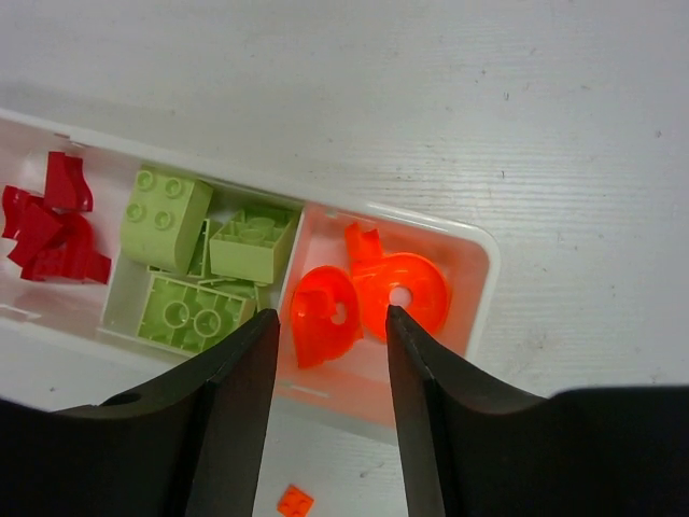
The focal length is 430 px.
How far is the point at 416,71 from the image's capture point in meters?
0.243

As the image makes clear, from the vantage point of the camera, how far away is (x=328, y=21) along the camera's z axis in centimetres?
24.7

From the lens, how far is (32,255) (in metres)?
0.232

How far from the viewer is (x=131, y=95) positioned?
25.5 cm

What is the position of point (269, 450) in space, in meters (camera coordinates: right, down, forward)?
(-0.045, 0.110, 0.246)

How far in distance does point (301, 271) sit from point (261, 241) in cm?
3.9

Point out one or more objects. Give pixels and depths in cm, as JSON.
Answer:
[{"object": "green bricks", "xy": [206, 264], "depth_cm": 21.4}, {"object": "tray", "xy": [484, 248], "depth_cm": 17.7}]

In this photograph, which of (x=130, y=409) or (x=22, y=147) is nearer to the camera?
(x=130, y=409)

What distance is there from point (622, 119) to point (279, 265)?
8.08 inches

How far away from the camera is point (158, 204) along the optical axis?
20.3 cm

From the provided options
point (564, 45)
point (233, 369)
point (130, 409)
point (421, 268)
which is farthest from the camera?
point (564, 45)

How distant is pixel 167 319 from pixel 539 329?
0.643 ft

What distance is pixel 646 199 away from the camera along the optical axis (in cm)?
23.3

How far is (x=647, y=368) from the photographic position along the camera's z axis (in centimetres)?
23.2

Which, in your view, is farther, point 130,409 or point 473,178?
point 473,178

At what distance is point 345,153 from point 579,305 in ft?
0.515

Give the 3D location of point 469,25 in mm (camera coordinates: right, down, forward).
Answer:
(70, -135, 241)

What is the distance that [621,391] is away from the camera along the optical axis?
0.035m
